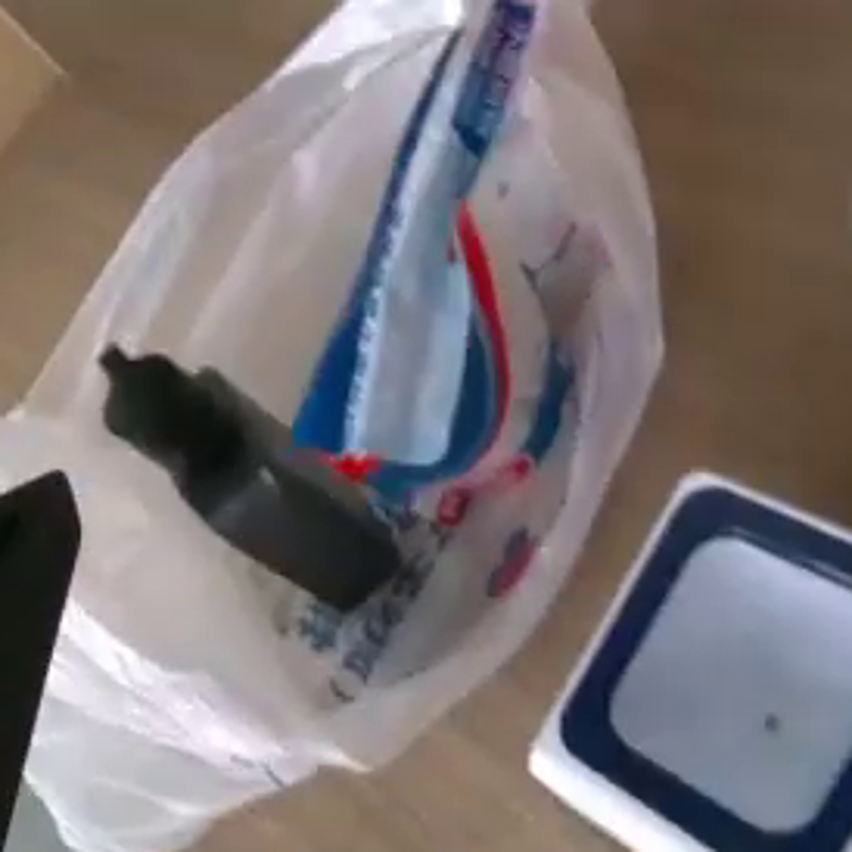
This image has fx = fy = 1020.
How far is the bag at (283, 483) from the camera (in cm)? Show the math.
True span ≈ 36.2 cm
Endpoints: (38, 791), (612, 71)
Span in the image = √((612 − 38)² + (791 − 71)²) = 921 px
Depth = focal length × true span / span in the image = 1020 × 36.2 / 921 = 40.1 cm
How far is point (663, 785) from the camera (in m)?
0.309
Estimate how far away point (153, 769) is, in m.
0.382
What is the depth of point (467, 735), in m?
0.376
